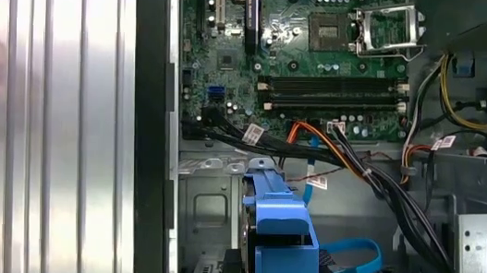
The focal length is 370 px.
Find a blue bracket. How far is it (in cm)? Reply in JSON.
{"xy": [286, 268], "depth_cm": 11.9}
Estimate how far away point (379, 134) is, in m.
0.397
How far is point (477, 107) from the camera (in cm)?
40.8
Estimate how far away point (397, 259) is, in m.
0.408
